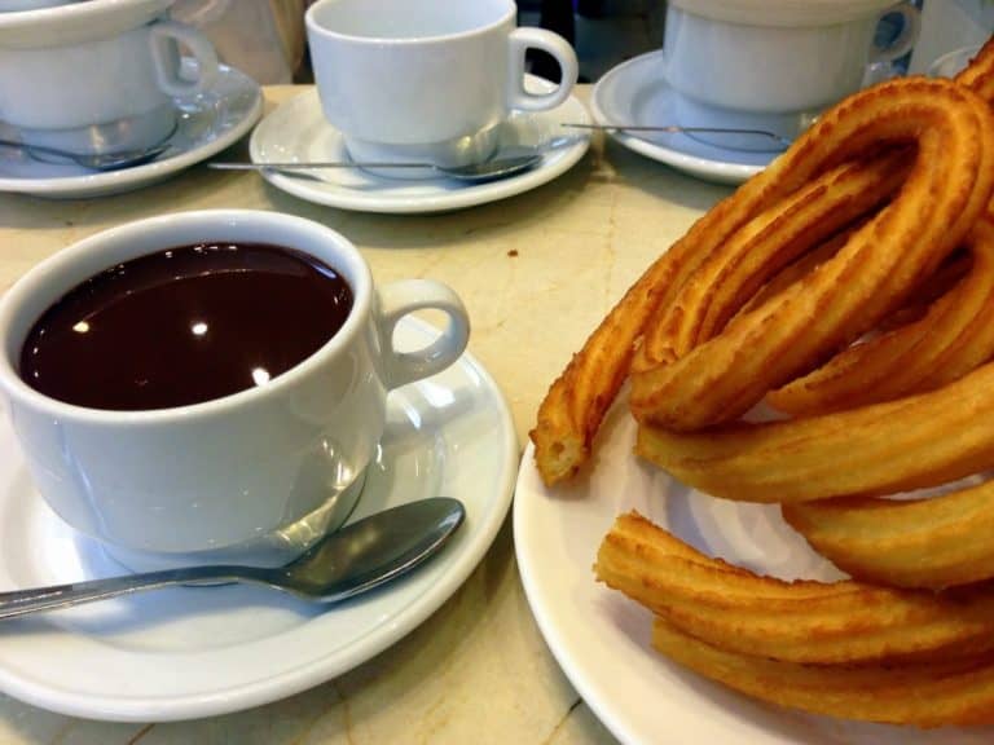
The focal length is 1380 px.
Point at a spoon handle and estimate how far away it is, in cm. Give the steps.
Location: (308, 166)
Edge pixels: (207, 166), (432, 166)
Apparent size = 432 - 207 = 225 px
Actual size: about 8.8 cm
Depth = focal length * actual size / apparent size = 1380 * 8.8 / 225 = 54.0 cm
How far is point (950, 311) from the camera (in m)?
0.357
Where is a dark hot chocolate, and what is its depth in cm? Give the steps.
Location: (185, 326)
Edge pixels: (22, 362), (351, 290)
Apparent size = sqrt((351 - 22)^2 + (362 - 290)^2) = 337 px
Actual size: about 9.2 cm
Depth = focal length * actual size / apparent size = 1380 * 9.2 / 337 = 37.7 cm
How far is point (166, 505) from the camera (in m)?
0.355
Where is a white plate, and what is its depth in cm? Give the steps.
Location: (409, 194)
Edge pixels: (254, 161), (583, 155)
Apparent size = sqrt((583 - 254)^2 + (161 - 155)^2) = 329 px
Actual size: about 13.1 cm
Depth = focal length * actual size / apparent size = 1380 * 13.1 / 329 = 54.9 cm
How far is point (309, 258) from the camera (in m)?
0.396
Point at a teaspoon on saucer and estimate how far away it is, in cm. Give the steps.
Location: (443, 171)
Edge pixels: (207, 166), (533, 166)
Apparent size = 533 - 207 = 326 px
Actual size: about 12.7 cm
Depth = focal length * actual size / apparent size = 1380 * 12.7 / 326 = 53.8 cm
